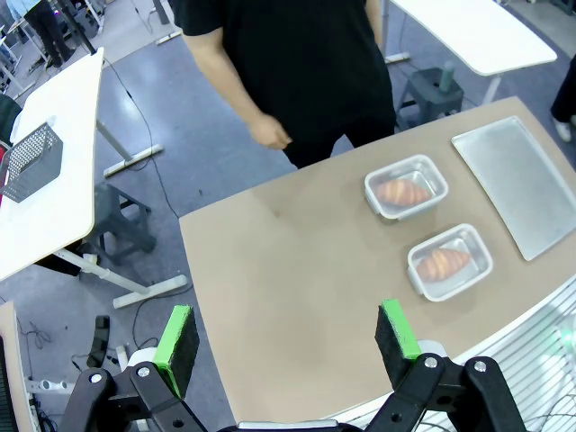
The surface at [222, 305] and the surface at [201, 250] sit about 15.8 centimetres from each other.
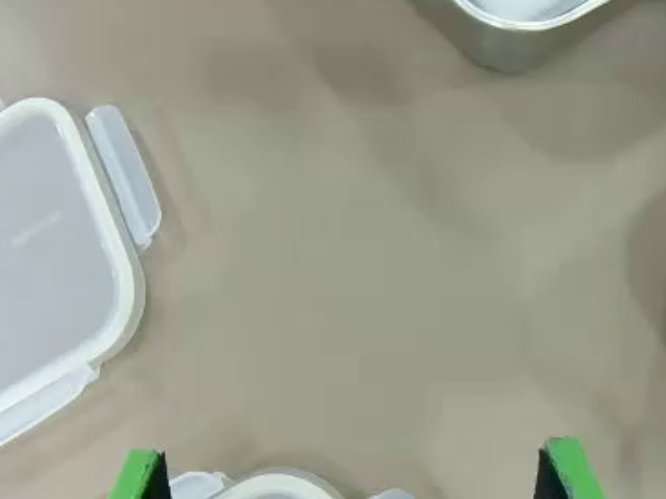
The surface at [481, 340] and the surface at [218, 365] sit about 10.4 centimetres from each other.
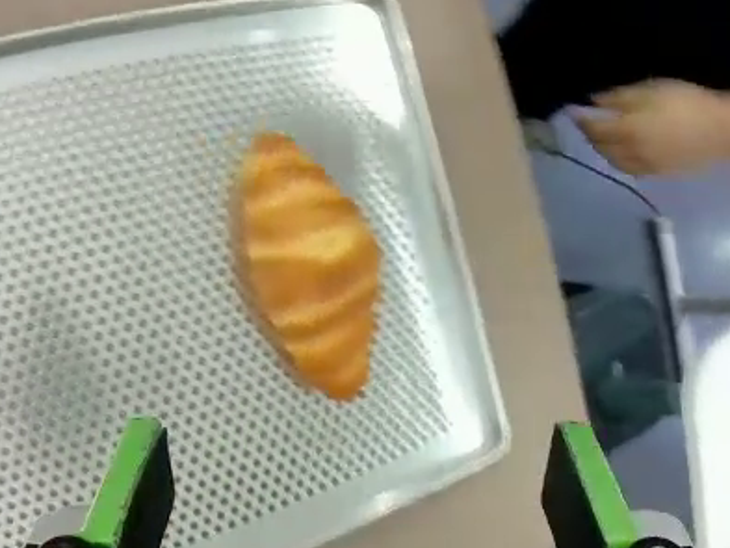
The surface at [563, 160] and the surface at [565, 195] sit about 9.4 centimetres from each other.
